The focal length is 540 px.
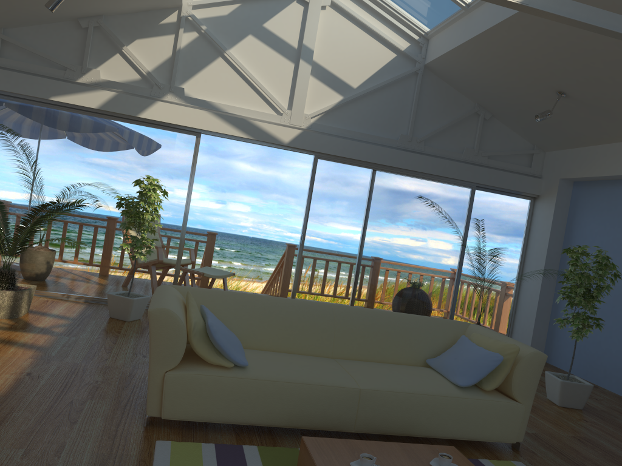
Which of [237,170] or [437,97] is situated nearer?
[437,97]

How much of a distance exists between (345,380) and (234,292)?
3.36ft

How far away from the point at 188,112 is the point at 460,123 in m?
3.22

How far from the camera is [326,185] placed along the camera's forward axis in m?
6.17

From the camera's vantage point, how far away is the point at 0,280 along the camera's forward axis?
4537 millimetres

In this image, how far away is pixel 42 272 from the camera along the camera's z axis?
5591mm

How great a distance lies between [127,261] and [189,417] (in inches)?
129

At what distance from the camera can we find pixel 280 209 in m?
12.7

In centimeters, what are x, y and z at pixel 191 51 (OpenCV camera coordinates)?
(-129, -195, 577)

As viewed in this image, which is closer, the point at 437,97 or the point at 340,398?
the point at 340,398

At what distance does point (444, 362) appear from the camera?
3548 millimetres

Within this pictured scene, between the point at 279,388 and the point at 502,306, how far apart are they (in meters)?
4.69

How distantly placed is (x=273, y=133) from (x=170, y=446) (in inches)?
155

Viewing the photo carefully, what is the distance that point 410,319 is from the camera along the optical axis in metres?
3.94

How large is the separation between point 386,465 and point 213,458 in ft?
2.75

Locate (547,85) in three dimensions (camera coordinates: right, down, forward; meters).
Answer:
(2.35, -1.47, 5.35)

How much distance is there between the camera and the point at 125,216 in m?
5.14

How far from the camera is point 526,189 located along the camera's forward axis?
6.69 m

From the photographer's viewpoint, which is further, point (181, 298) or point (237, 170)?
point (237, 170)

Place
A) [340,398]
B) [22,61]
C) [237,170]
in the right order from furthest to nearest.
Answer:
1. [237,170]
2. [22,61]
3. [340,398]

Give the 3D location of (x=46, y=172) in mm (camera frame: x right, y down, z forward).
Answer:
(-2722, -628, 5543)

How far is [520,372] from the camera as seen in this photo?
333 centimetres

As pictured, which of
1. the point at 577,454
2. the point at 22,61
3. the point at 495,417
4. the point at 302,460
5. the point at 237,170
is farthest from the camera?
the point at 237,170
